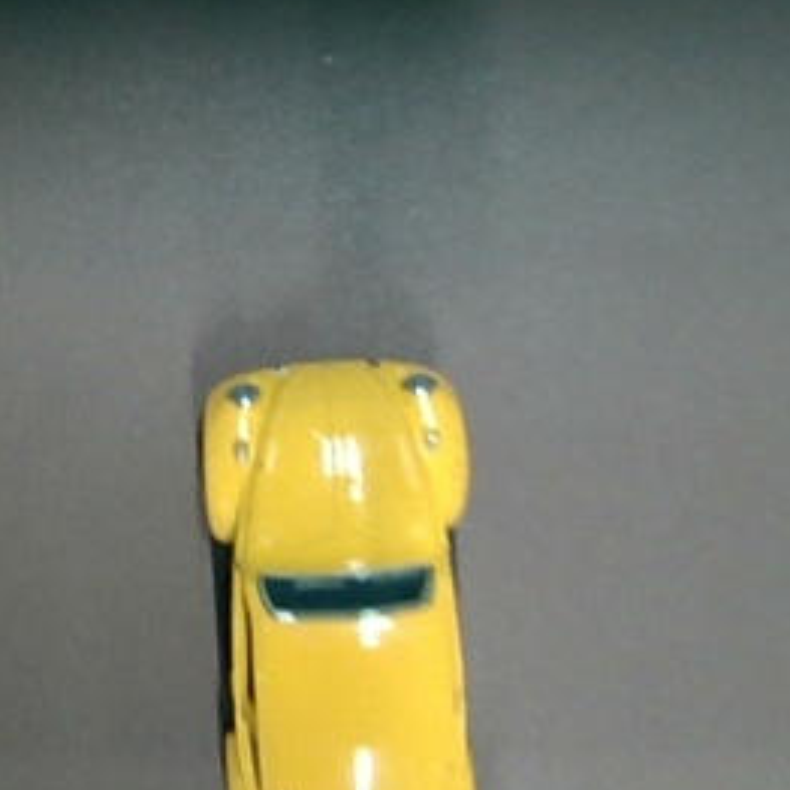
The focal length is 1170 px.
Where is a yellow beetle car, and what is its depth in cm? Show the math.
Location: (333, 459)
Opposite edges: (227, 641), (459, 636)
Size in the image = √((459 - 227)² + (641 - 636)²) = 232 px
Actual size ≈ 4.0 cm
Depth = focal length × actual size / size in the image = 1170 × 4.0 / 232 = 20.2 cm
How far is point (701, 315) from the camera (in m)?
0.224
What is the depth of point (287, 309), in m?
0.223
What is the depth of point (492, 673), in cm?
23.6
